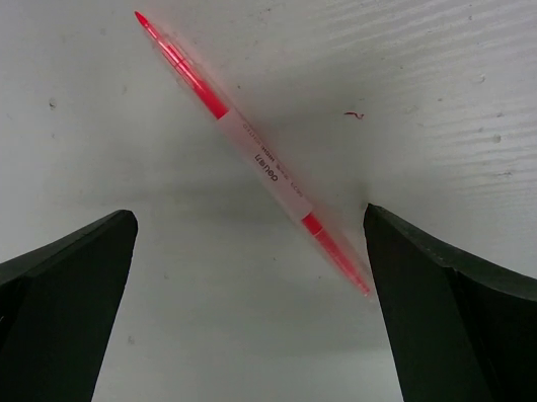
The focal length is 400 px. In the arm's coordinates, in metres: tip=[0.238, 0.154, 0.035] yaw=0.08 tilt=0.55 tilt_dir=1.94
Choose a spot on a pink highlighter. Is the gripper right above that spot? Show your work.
Pink highlighter: pixel (239, 132)
Where the gripper would land: (255, 201)
Error right in the image ≈ -0.006 m
Error up in the image ≈ 0.029 m
Image right, in the arm's axes = (cos(yaw), sin(yaw)) = (cos(0.08), sin(0.08)) = (0.997, 0.080)
Image up, in the arm's axes = (-sin(yaw), cos(yaw)) = (-0.080, 0.997)
Move = error right * image right + error up * image up = -0.006 * (0.997, 0.080) + 0.029 * (-0.080, 0.997) = (-0.008, 0.028) m
Goal = tip + move = (0.238, 0.154) + (-0.008, 0.028) = (0.230, 0.182) m
Distance to move = sqrt((-0.008)^2 + 0.028^2) = 0.029 m
Lined up (within 0.02 m)? 0.029 >= 0.02, so no
